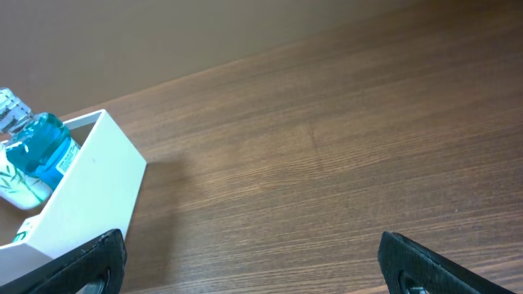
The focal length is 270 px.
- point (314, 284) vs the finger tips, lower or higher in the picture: lower
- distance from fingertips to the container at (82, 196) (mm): 239
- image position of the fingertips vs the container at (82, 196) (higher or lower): lower
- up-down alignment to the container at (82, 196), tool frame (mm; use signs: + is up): -81
